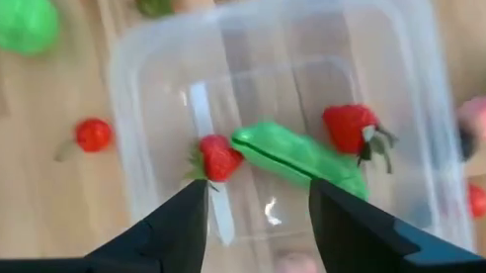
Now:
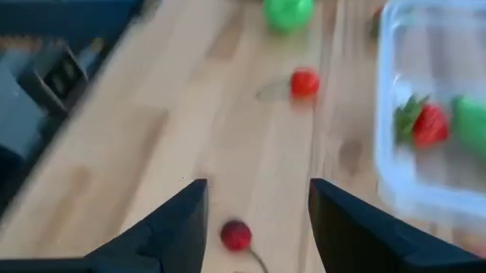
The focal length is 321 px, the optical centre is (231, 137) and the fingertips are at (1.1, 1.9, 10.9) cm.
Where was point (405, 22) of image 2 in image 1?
[151, 49]
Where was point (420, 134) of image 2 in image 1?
[212, 175]
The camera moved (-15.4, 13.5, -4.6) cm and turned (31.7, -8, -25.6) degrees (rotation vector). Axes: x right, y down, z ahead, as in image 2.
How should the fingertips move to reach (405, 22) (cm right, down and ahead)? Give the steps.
In image 1: (151, 49)
Lens distortion: small
With the camera's turn undone = (151, 49) rotated by (-31.7, 8, 25.6) degrees = (203, 210)
Parallax in x = 203 - 405 = -202 px
Pixels from centre = 203 - 231 = -28 px
Depth = (focal length * move right - pixels from centre * move ahead) / parallax = (321 * (-15.4) - (-28) * (-4.6)) / (-202) = (-4943.4 - 128.8) / (-202) = -5072.2 / (-202) = 25.1 cm
Right of the camera = (x - centre x) * depth / focal length = (405 - 231) * 25.1 / 321 = 13.6 cm
Down from the camera = (y - centre y) * depth / focal length = (22 - 137) * 25.1 / 321 = -9.0 cm
From the fingertips = (right, down, depth) - fingertips = (13.6, -9.0, 25.1) - (1.1, 1.9, 10.9) = (12.5, -10.9, 14.2) cm
Between the fingers? no
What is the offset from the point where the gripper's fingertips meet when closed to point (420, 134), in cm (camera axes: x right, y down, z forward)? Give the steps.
In image 1: (212, 175)
Lens distortion: small
With the camera's turn undone = (212, 175) rotated by (-31.7, 8, 25.6) degrees = (192, 379)
Parallax in y = 379 - 134 = 245 px
Pixels from centre = 379 - 137 = 242 px
Depth = (focal length * move down - pixels from centre * move ahead) / parallax = (321 * 13.5 - 242 * (-4.6)) / 245 = (4333.5 - (-1113.2)) / 245 = 5446.7 / 245 = 22.2 cm
Right of the camera = (x - centre x) * depth / focal length = (420 - 231) * 22.2 / 321 = 13.1 cm
Down from the camera = (y - centre y) * depth / focal length = (134 - 137) * 22.2 / 321 = -0.2 cm
From the fingertips = (right, down, depth) - fingertips = (13.1, -0.2, 22.2) - (1.1, 1.9, 10.9) = (12.0, -2.1, 11.3) cm
Between the fingers? no
